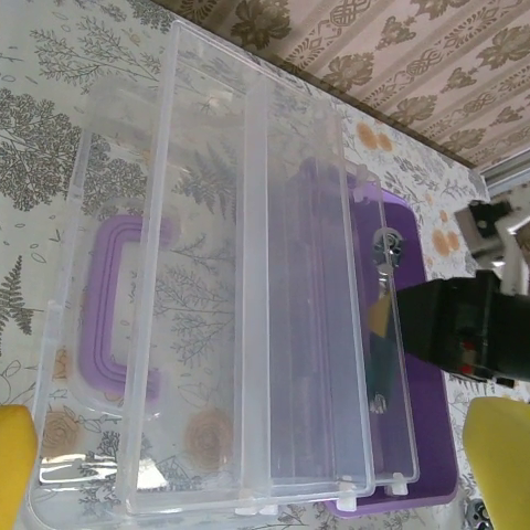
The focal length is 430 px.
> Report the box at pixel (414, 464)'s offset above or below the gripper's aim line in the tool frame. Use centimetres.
Down by 16.0 centimetres.
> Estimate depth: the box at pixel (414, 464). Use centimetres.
27.1 centimetres.
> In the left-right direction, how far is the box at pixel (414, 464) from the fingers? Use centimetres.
Right by 10.8 centimetres.
